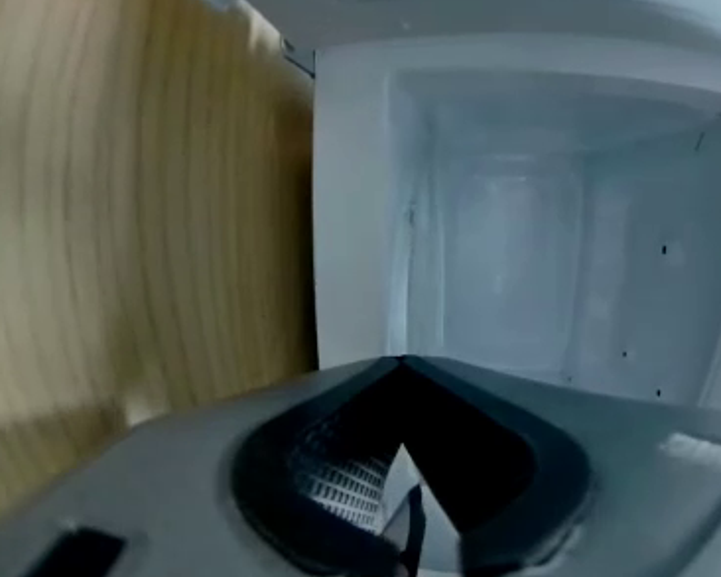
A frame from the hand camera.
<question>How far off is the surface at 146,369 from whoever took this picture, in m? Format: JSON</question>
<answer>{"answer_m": 0.077}</answer>
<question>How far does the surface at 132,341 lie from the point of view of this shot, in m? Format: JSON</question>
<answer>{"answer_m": 0.072}</answer>
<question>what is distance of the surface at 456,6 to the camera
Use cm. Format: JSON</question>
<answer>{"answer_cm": 5.5}</answer>
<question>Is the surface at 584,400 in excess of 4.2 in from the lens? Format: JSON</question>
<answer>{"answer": false}</answer>
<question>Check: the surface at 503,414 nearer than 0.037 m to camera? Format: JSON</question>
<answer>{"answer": false}</answer>
